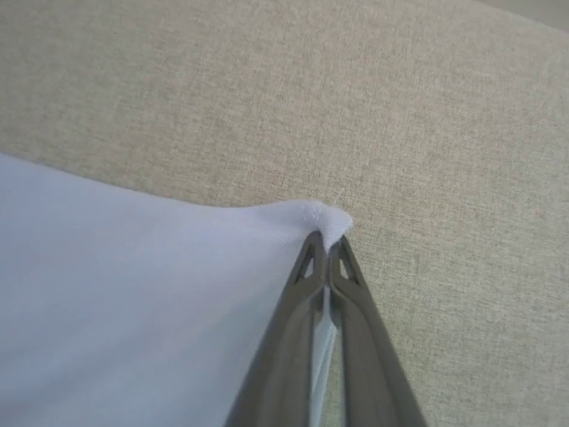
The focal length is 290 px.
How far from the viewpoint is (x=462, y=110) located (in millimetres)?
141

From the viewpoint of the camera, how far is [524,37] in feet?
0.49

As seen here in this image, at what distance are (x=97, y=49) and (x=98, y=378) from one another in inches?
5.74

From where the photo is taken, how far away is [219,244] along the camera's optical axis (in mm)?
127

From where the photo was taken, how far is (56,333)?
121 mm

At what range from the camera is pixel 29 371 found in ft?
0.38

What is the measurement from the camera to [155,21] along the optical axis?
147mm

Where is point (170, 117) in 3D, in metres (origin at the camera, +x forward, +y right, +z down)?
(0.138, -0.051, -0.044)

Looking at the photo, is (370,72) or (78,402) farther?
(370,72)

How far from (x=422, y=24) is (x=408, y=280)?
0.454 ft

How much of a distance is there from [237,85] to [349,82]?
0.180 feet

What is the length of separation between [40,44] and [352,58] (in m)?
0.15

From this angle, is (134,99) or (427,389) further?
(134,99)

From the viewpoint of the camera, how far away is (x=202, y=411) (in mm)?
118

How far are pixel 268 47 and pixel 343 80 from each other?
0.04m

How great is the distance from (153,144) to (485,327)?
0.558ft

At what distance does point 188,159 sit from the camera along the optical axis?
135mm

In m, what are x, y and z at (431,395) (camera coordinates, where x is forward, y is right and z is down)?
(0.118, 0.062, 0.078)

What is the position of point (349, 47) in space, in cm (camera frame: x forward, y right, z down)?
(14.6, 3.3, -8.5)

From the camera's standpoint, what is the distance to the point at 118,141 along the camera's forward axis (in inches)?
5.36

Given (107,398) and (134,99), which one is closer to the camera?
(107,398)
